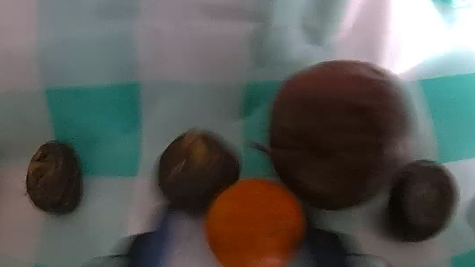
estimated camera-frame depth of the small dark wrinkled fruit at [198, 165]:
11.1cm
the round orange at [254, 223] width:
3.7cm
